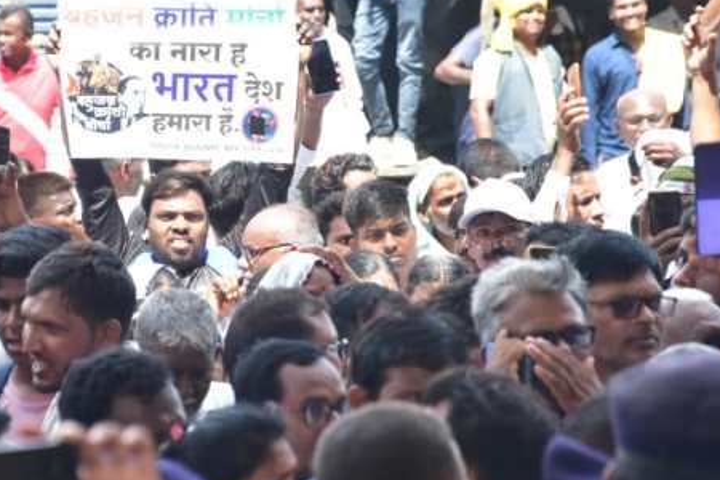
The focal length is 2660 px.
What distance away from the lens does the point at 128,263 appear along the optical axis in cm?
1050

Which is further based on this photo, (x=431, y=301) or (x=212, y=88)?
(x=212, y=88)

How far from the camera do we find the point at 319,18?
14392 millimetres

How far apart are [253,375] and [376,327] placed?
0.35 m

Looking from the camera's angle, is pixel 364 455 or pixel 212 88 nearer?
pixel 364 455

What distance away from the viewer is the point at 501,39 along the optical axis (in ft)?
47.4

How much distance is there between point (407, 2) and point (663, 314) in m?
7.59

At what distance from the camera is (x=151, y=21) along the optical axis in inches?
461

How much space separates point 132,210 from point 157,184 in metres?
2.04

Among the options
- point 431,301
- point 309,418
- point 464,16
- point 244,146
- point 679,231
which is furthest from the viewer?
point 464,16

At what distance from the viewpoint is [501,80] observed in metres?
14.2

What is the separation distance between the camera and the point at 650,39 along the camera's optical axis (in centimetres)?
1442

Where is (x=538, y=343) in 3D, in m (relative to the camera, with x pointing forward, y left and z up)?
(6.30, -0.42, -0.24)

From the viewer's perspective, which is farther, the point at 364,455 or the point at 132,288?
the point at 132,288

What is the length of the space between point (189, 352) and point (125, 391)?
1.50 meters

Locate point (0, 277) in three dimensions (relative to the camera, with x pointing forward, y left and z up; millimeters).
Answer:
(7758, 1051, -110)

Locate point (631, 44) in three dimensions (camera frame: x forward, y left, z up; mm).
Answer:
(14325, -1452, 1051)

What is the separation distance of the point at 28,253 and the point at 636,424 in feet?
13.9

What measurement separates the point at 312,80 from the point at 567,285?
4243mm

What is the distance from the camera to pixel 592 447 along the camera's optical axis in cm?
466

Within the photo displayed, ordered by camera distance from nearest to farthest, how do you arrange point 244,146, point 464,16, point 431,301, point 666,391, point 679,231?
point 666,391 → point 431,301 → point 679,231 → point 244,146 → point 464,16

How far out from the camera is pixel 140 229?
37.2 feet

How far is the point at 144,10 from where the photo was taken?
11713 mm
